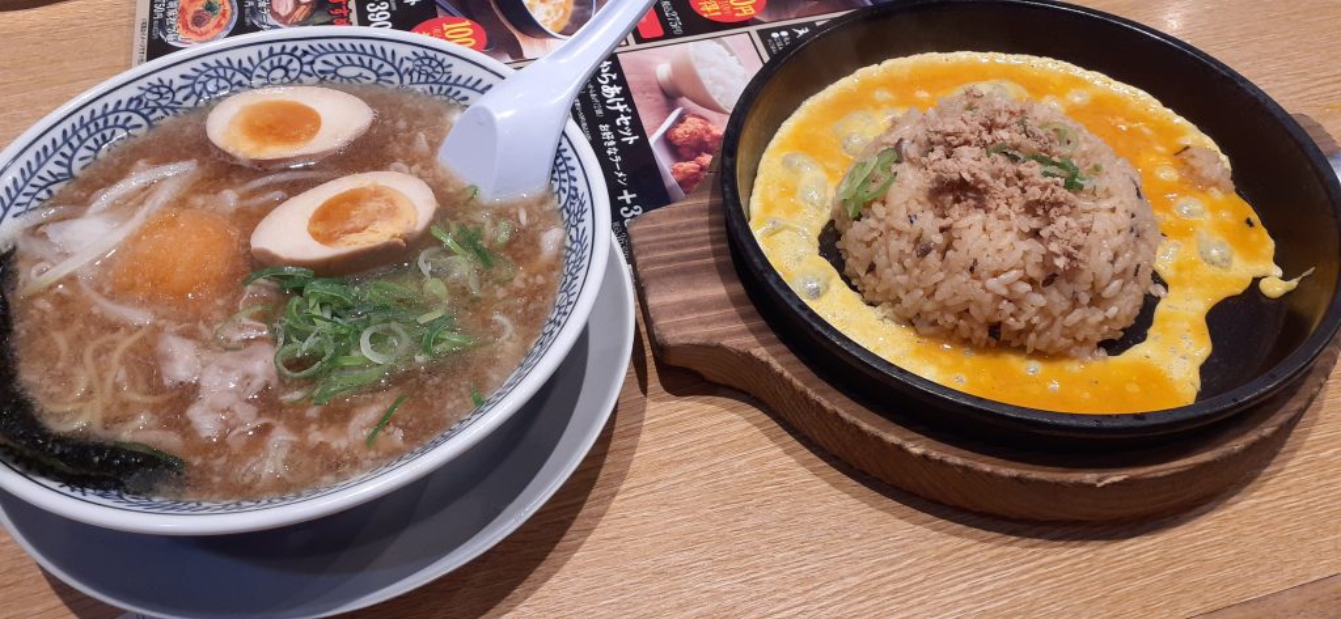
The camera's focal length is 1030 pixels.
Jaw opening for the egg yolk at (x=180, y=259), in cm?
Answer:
Roughly 3.8cm.
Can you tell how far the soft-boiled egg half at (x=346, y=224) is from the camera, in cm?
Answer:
Close to 30.1cm.
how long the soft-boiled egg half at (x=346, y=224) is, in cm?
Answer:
Around 5.6cm long.
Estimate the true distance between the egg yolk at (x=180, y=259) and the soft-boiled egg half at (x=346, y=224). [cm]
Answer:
The distance is about 4.7cm.
